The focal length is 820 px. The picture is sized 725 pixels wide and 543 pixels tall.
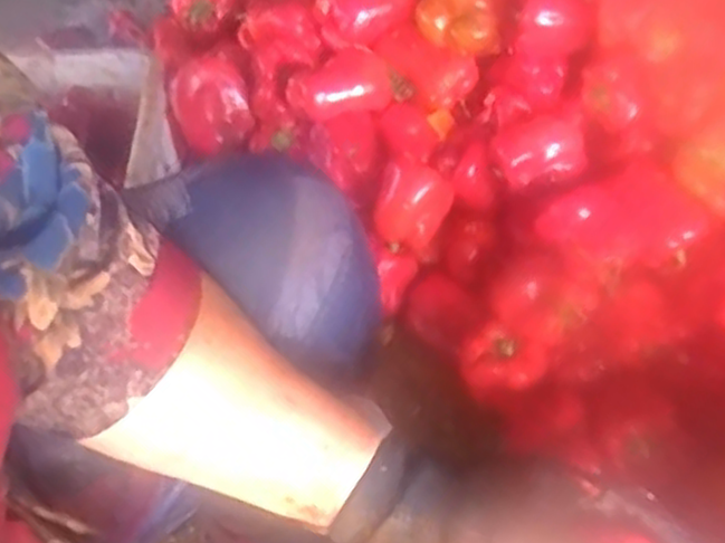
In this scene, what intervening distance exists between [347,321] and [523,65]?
58.4 centimetres

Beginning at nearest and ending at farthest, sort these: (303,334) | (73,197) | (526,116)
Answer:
(73,197) < (303,334) < (526,116)

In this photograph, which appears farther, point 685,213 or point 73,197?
point 685,213

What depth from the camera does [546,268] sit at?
2.673ft

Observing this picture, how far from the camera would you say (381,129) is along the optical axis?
3.188 ft

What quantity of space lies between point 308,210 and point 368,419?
4.35 inches

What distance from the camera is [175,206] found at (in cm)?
41.3

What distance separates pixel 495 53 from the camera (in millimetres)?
947

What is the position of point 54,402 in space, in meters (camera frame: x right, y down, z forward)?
(-0.125, 0.054, 0.338)

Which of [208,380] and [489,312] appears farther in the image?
[489,312]

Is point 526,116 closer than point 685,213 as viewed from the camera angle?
No

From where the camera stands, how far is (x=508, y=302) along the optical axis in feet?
2.698

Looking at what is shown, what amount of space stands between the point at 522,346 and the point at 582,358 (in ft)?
0.232

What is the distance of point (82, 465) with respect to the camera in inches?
15.50

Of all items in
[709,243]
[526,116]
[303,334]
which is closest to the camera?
[303,334]

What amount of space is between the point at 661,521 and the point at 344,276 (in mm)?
195

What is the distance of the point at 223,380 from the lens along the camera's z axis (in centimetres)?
35.6

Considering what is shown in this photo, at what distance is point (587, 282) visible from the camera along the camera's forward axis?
31.58 inches

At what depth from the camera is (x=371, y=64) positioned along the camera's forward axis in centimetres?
98.5

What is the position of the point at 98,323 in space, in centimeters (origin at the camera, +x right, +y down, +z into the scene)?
(-10.5, 2.1, 33.3)

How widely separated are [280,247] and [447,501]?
0.147 metres

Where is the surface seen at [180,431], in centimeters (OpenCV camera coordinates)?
(-7.8, 6.9, 35.4)

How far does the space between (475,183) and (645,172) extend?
185mm
